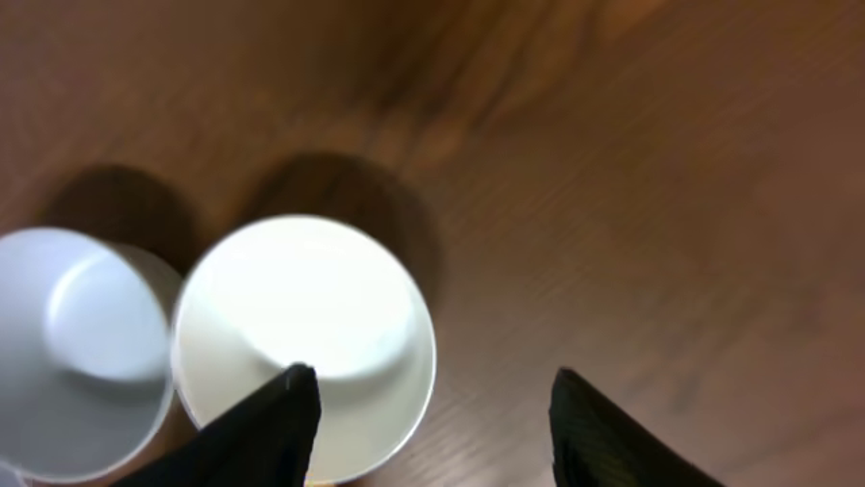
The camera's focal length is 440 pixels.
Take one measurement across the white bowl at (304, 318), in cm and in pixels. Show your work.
Actual size ≈ 12.1 cm
Edges: (188, 279), (426, 407)
Size in pixels = √((426 - 188)² + (407 - 279)²) = 270 px
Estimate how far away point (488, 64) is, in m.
0.23
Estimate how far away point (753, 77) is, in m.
0.21
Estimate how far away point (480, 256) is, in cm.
23.1
